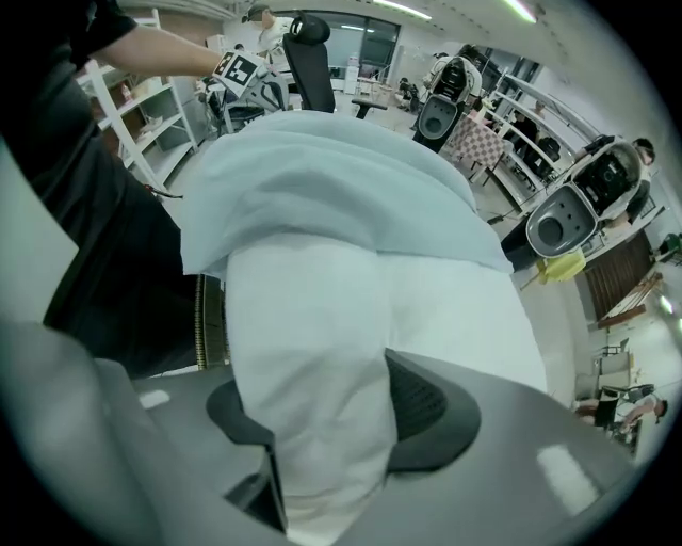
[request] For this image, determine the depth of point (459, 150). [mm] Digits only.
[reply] 1336
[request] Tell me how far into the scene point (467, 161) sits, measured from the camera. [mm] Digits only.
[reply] 1981
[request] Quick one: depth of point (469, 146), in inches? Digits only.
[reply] 49.4
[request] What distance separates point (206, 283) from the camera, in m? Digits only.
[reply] 0.237
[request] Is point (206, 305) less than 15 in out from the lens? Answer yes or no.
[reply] yes
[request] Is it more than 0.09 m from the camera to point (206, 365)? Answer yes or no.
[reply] yes
